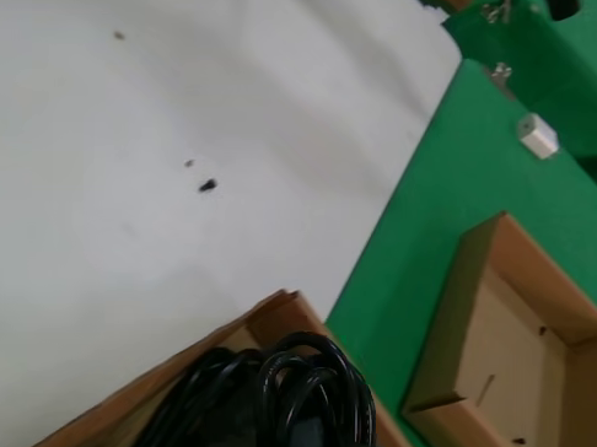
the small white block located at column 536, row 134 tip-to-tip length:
6.9 centimeters
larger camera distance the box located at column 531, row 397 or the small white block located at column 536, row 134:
The small white block
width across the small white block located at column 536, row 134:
4.7 centimeters
